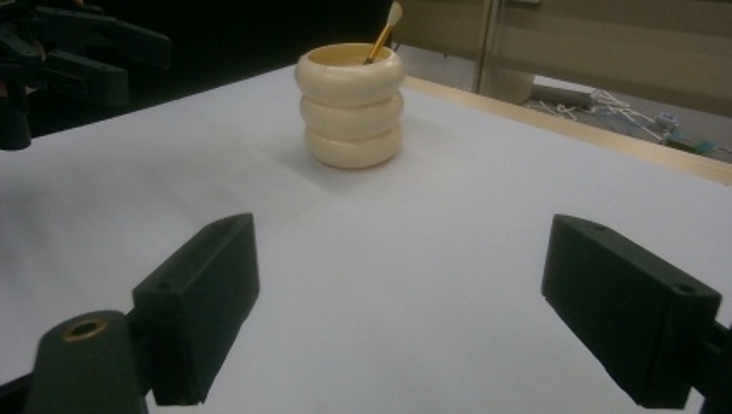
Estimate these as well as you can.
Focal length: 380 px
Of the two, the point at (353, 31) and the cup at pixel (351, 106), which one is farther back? The point at (353, 31) is the farther one.
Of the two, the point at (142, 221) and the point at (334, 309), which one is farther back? The point at (142, 221) is the farther one.
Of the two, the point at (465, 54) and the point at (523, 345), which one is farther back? The point at (465, 54) is the farther one.
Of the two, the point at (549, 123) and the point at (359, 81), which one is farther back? The point at (549, 123) is the farther one.
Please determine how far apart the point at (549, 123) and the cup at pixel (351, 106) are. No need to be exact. My estimate is 0.30 m.
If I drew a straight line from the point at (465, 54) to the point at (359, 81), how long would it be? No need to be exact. I'd say 1.68 m.
